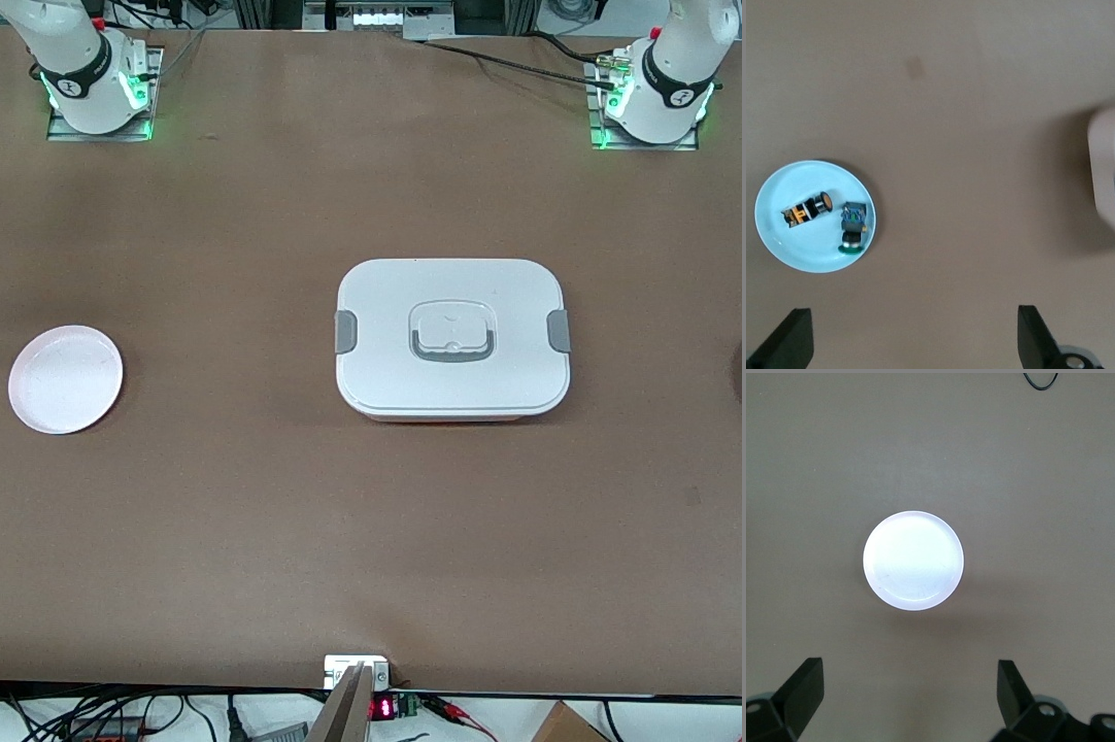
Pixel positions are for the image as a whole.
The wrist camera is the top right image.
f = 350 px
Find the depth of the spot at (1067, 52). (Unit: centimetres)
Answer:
Approx. 51.7 cm
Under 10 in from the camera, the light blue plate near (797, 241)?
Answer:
No
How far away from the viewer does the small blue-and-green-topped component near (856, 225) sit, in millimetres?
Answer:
Approx. 542 mm
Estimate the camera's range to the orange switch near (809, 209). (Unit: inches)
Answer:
Approx. 20.8 in
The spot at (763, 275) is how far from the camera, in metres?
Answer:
Approx. 0.588 m
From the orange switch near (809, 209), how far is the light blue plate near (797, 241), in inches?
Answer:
Approx. 3.2 in
